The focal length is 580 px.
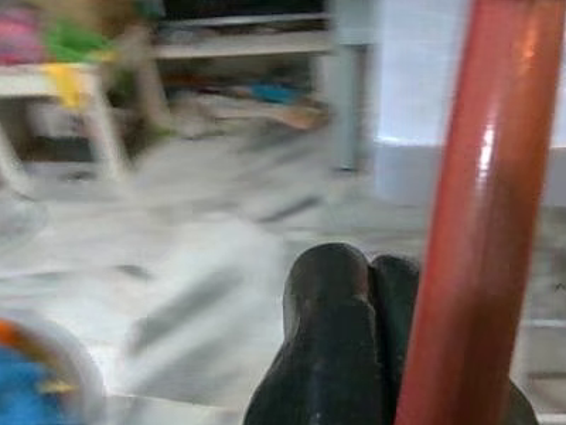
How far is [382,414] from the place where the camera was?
5.9cm

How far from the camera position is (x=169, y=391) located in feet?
3.705

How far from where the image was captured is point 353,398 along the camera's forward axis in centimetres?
5.9

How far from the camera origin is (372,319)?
0.070m

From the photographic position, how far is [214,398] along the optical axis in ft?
3.608

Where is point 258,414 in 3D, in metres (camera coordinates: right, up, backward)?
(-0.003, -0.022, -0.062)

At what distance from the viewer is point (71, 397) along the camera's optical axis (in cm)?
38.5

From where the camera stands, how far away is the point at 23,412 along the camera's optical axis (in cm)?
34.6

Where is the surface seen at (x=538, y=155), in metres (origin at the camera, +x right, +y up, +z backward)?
(0.026, 0.006, -0.056)

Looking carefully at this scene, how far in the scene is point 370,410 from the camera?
59 millimetres

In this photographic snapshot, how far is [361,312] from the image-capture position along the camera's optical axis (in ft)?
0.229

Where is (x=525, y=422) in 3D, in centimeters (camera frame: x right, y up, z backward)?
(2.7, -2.3, -6.1)
